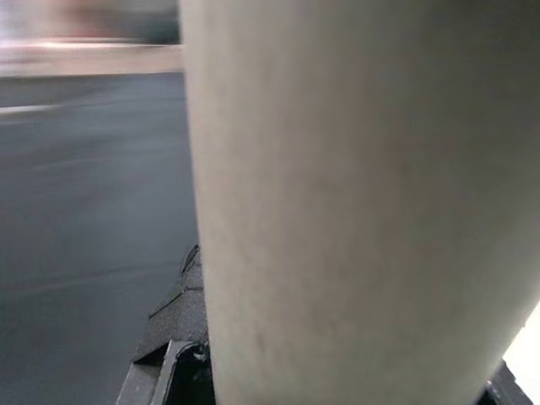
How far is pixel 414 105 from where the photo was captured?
3.6cm

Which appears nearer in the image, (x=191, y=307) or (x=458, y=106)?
(x=458, y=106)

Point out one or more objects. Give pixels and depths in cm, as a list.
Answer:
- leg (354, 193): 4.1 cm

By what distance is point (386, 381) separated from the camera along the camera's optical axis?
55mm

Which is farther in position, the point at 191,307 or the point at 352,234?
the point at 191,307

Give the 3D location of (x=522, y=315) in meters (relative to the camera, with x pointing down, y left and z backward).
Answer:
(0.018, -0.040, -0.053)

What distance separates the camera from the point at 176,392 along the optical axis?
0.060 m

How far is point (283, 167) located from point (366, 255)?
16 mm

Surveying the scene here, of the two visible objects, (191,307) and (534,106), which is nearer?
(534,106)

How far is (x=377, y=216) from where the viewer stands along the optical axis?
0.042 metres

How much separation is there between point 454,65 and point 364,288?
0.029 metres

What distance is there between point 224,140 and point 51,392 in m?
0.195

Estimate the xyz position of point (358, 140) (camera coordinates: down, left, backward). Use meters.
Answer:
(-0.007, -0.010, -0.039)

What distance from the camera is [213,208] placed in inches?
2.05

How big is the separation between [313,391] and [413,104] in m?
0.049

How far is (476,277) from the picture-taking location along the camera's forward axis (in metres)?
0.045

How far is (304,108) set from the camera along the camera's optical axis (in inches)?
1.54

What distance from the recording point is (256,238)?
0.158 feet
